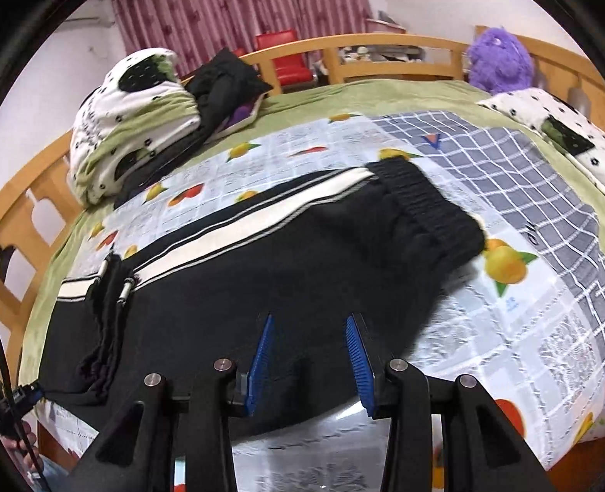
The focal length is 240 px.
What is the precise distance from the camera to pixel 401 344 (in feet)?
0.510

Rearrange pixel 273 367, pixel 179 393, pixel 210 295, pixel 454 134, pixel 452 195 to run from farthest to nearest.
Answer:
1. pixel 454 134
2. pixel 452 195
3. pixel 210 295
4. pixel 273 367
5. pixel 179 393

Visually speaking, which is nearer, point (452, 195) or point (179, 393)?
point (179, 393)

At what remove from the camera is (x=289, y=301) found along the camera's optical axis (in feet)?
0.665

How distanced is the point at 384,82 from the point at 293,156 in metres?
0.740

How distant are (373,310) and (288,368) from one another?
79mm

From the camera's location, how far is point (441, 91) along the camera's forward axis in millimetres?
690

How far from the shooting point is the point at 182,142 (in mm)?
591

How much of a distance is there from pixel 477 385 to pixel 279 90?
1111 millimetres

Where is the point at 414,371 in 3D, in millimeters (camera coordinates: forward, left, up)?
(68, -39, -43)

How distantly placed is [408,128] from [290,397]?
521mm

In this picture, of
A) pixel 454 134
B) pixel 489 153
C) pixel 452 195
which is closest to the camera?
pixel 452 195

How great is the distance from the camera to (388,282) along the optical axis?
0.604 ft

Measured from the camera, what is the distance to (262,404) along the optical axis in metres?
0.147

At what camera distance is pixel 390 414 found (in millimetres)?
59

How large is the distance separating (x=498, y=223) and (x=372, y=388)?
266mm

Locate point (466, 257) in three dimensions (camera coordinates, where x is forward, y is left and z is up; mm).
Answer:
(159, -132, -8)

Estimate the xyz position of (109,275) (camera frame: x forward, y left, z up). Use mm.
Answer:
(246, 267, -36)

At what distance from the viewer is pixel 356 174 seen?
0.807ft

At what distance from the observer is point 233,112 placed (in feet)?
2.154

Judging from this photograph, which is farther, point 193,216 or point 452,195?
point 193,216

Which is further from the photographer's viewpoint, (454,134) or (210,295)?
(454,134)

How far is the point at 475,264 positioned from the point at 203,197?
1.365 ft
